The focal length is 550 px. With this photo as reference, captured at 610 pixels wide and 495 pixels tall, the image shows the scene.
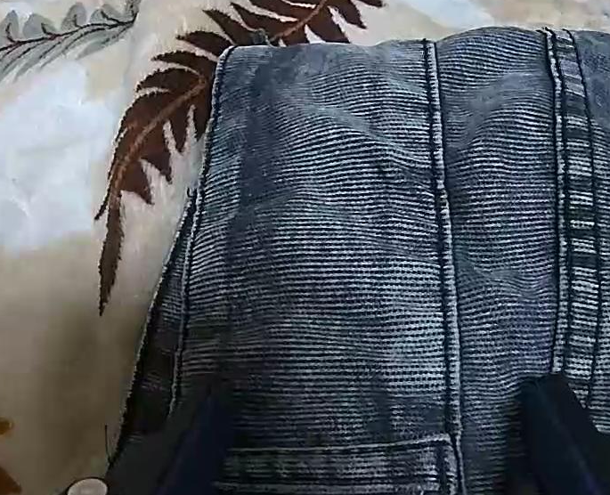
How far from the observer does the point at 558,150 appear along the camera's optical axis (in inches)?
4.82

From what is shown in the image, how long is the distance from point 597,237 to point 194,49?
0.464ft

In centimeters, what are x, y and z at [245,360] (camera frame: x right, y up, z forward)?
(-1.3, -2.4, 11.6)

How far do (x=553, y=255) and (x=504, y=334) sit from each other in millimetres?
22

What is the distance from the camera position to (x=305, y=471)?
104 mm

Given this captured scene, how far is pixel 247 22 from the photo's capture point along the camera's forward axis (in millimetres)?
204

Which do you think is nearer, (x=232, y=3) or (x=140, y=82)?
(x=140, y=82)

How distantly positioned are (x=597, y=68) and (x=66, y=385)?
0.568 ft

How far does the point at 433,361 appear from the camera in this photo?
0.106m

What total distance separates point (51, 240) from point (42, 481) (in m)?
0.072

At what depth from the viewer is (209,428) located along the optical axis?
9.7 cm

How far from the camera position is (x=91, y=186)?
0.167 meters

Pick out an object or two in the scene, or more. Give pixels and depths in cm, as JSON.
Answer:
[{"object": "plush cream blanket", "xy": [37, 204], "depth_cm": 16.4}, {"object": "pants", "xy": [508, 239], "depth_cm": 11.6}]

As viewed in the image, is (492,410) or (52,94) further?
(52,94)

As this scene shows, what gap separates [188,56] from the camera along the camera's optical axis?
17.6 cm

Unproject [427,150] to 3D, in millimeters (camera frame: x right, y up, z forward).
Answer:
(30, 24, 131)

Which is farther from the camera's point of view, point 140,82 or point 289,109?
point 140,82

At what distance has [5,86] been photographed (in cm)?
20.2
